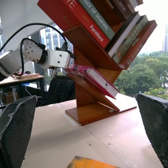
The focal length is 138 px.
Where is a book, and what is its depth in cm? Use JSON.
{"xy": [92, 75], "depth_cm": 38.5}
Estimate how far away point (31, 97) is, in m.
0.09
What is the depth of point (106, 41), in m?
0.40
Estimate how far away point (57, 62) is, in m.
0.39
